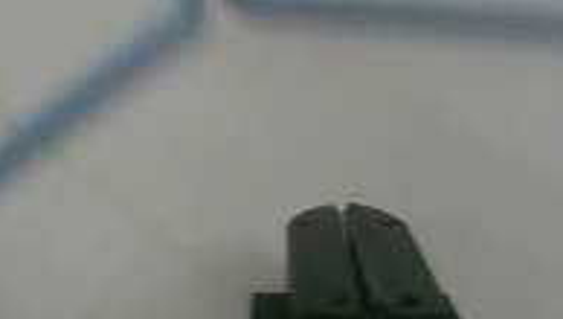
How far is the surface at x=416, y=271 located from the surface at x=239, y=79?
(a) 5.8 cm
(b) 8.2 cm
b
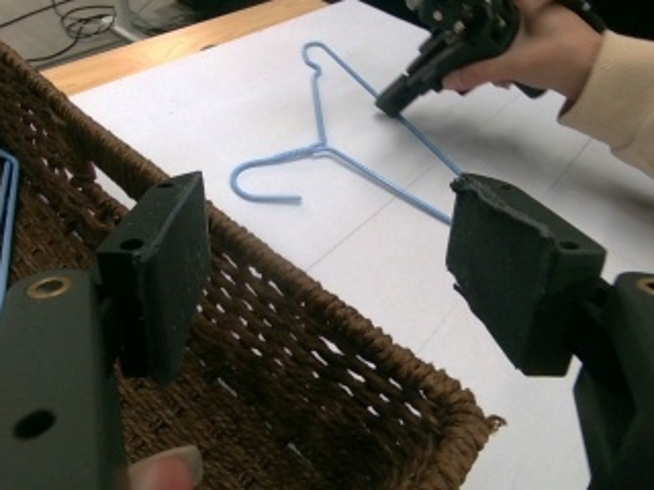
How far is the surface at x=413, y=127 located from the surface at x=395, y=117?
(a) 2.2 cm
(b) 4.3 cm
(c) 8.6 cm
a
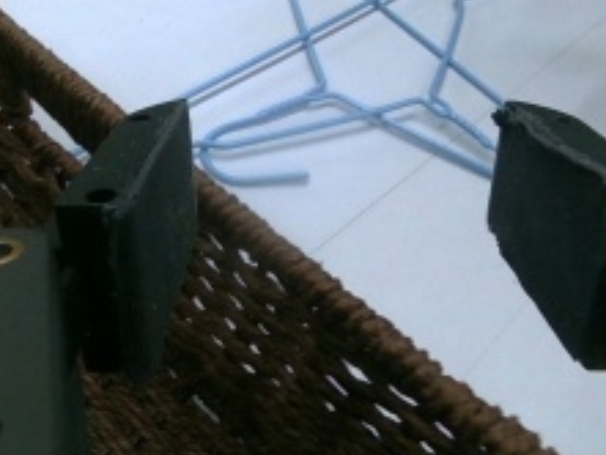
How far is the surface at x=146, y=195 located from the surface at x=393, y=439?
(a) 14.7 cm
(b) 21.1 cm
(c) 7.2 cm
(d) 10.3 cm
d
